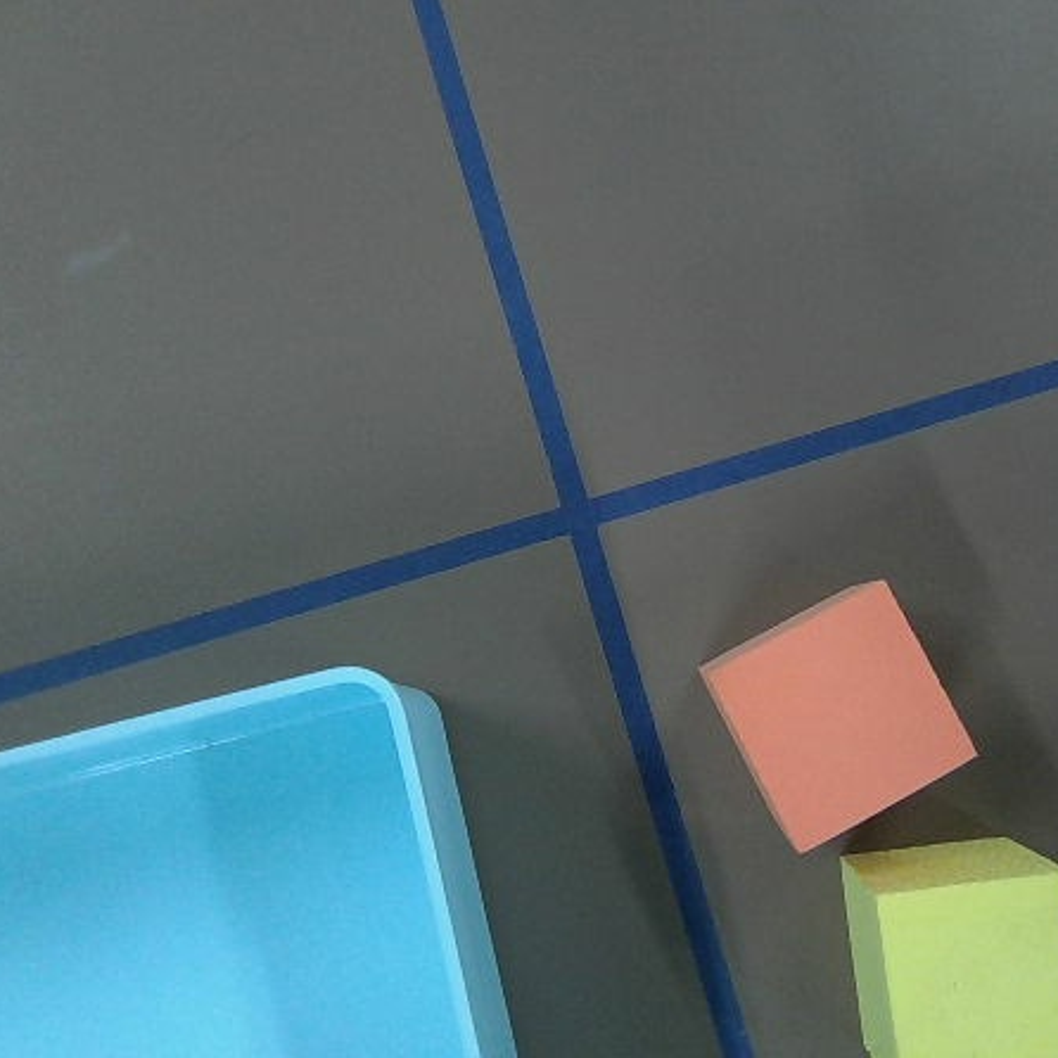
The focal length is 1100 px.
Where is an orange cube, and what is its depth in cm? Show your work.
Location: (840, 715)
Edges: (789, 619), (887, 806)
Span in the image = √((887 - 789)² + (806 - 619)²) = 211 px
Actual span ≈ 6.3 cm
Distance = focal length × actual span / span in the image = 1100 × 6.3 / 211 = 32.8 cm
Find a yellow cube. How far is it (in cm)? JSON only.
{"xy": [961, 928], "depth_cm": 32.3}
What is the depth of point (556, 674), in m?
0.389
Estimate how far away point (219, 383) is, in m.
0.396
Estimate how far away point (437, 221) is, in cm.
40.6
